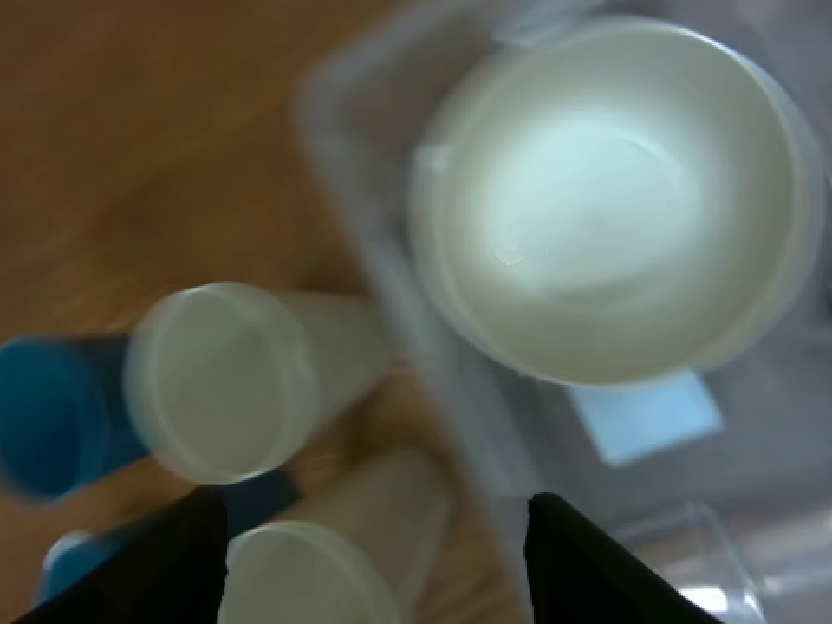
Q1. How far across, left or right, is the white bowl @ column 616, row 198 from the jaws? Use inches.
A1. right by 5.0 in

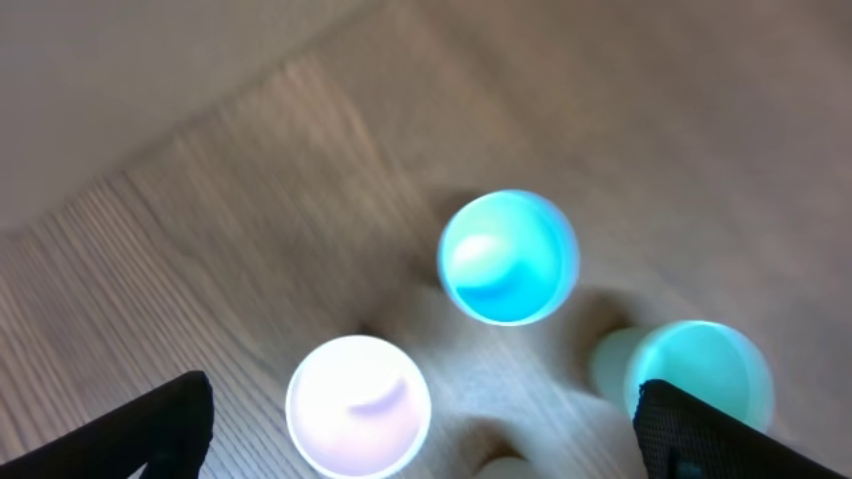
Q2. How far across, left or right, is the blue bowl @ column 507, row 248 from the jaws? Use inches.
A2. right by 2.4 in

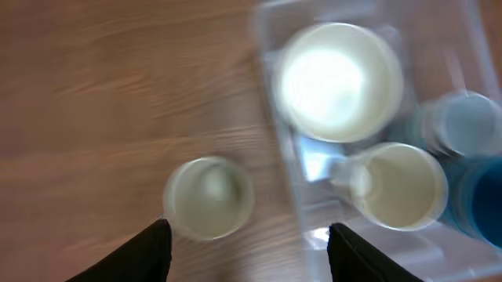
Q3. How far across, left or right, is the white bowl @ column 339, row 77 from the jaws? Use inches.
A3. right by 5.6 in

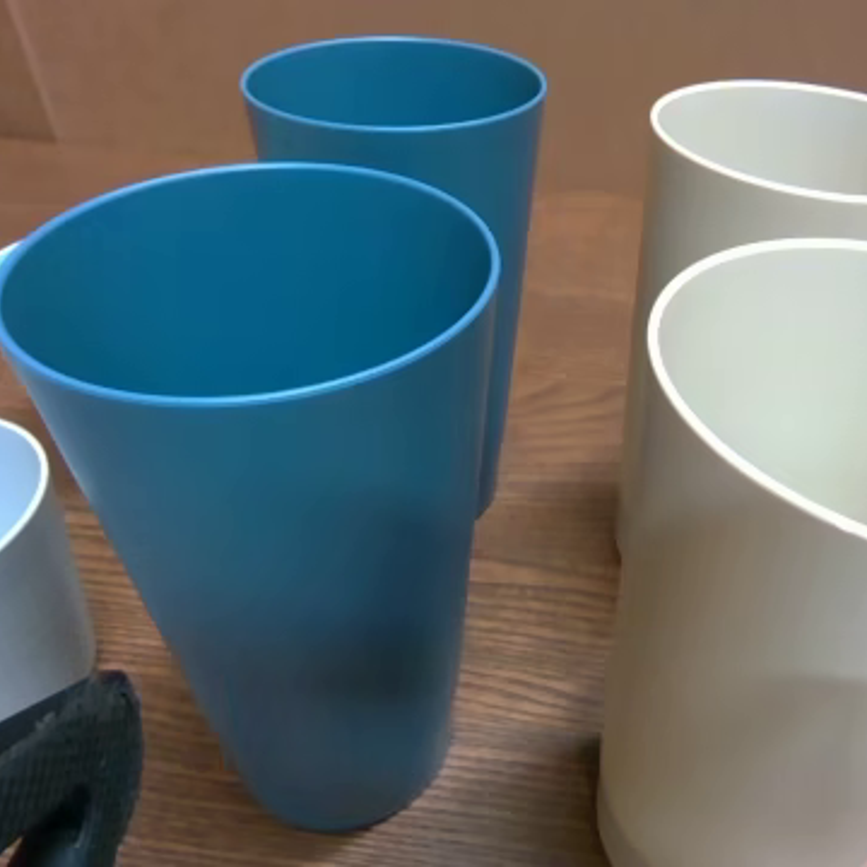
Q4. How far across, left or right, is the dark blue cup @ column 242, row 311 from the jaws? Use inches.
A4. left by 2.7 in

